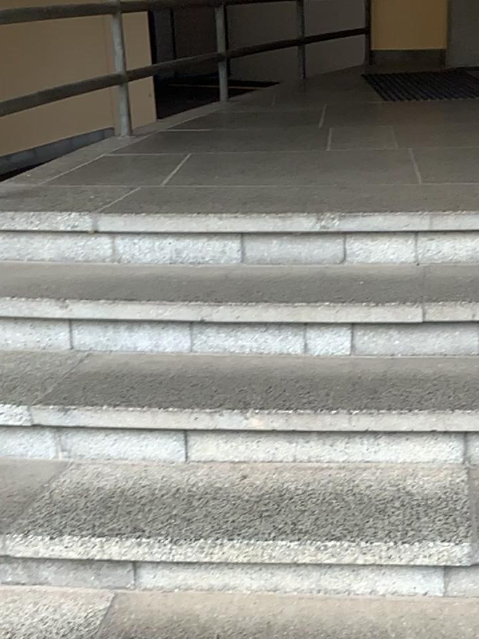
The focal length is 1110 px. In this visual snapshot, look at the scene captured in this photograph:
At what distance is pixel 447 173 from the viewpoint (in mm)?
3249

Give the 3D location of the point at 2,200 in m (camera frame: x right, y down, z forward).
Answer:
(-0.67, -0.34, 3.28)

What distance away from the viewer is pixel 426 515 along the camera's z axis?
2.15 metres

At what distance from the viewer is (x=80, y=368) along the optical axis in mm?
2616

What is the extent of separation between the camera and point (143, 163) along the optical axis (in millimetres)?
3726

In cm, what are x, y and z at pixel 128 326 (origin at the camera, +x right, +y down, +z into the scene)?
(-27, 2, 274)

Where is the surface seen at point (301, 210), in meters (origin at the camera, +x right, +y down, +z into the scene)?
(0.16, -0.28, 2.94)

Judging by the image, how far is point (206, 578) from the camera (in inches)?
84.0

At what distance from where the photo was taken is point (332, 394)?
2443 millimetres

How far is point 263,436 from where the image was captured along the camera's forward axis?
241 centimetres

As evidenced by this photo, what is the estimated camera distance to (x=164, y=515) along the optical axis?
222 cm

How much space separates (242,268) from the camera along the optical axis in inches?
114
